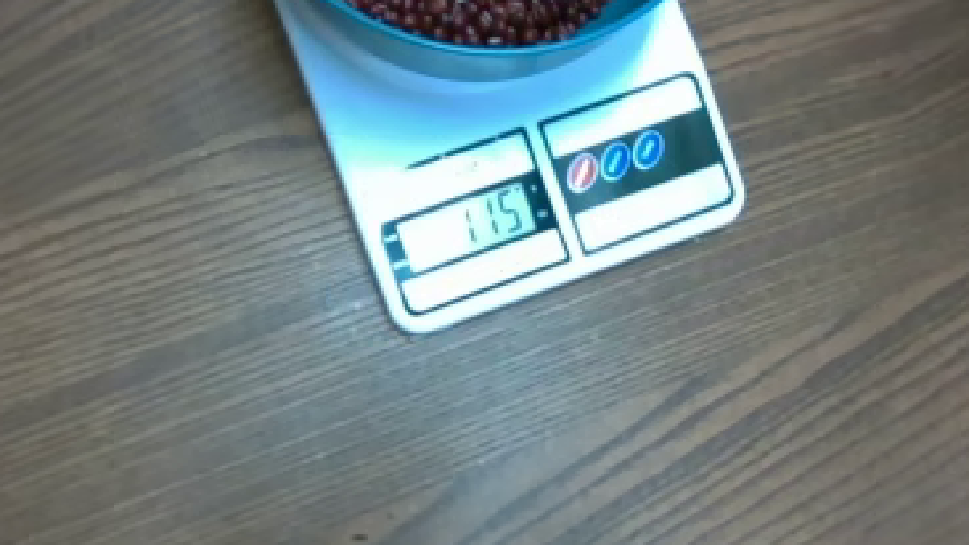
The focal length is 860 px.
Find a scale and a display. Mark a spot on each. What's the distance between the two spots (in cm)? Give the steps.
Scale: at (525, 181), depth: about 33.8 cm
Display: at (480, 223), depth: about 33.7 cm
Difference in the image plane: about 2.4 cm
Depth difference = 33.8 - 33.7 = 0.1 cm
Distance = sqrt(difference in the image plane^2 + depth difference^2) = sqrt(2.4^2 + 0.1^2) = 2.4 cm
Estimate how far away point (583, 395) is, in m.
0.350
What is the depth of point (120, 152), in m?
0.345
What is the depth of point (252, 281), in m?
0.344
